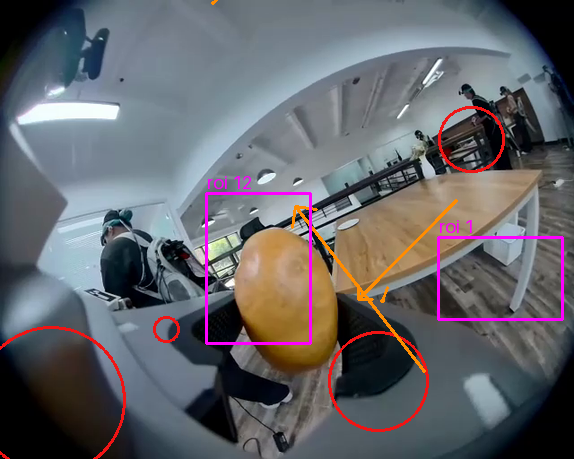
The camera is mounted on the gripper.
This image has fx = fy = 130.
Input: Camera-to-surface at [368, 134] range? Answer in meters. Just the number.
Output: 4.88
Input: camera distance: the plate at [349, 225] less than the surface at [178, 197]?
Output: yes
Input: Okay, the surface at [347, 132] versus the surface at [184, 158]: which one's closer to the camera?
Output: surface at [184, 158]
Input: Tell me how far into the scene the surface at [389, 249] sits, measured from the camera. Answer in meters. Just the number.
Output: 0.39
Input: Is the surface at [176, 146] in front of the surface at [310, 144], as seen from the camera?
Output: yes
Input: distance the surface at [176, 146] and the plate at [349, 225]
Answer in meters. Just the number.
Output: 2.80
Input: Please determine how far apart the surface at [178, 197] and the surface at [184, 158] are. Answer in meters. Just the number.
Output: 0.76
